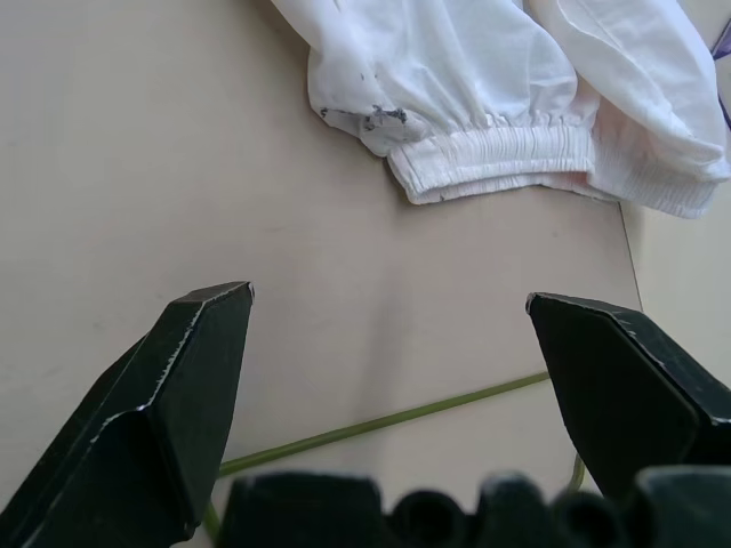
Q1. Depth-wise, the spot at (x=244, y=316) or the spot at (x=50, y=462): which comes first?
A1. Going with the spot at (x=50, y=462).

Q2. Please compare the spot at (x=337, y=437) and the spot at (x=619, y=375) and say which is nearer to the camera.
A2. Looks like the spot at (x=619, y=375).

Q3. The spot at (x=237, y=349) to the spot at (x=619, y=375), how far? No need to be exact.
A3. Roughly 7 centimeters.

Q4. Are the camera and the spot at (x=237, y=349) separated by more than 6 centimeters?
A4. yes

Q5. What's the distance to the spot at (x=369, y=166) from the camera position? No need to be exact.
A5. It's 19 centimeters away.

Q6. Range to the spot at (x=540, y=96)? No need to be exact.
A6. It's roughly 24 centimeters from the lens.

